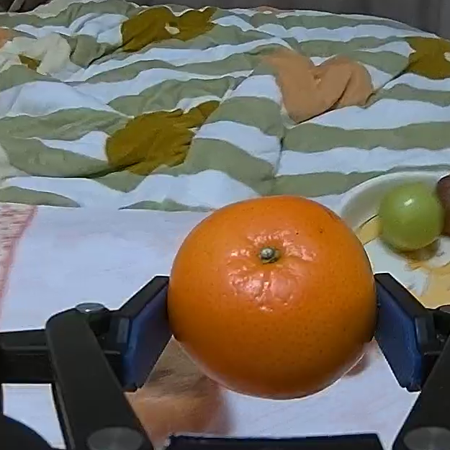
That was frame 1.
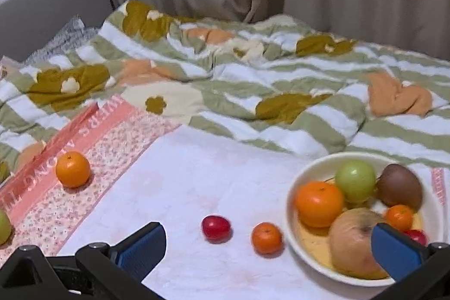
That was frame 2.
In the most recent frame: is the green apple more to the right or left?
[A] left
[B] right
[B]
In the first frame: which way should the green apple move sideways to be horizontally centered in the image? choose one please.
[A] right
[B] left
[B]
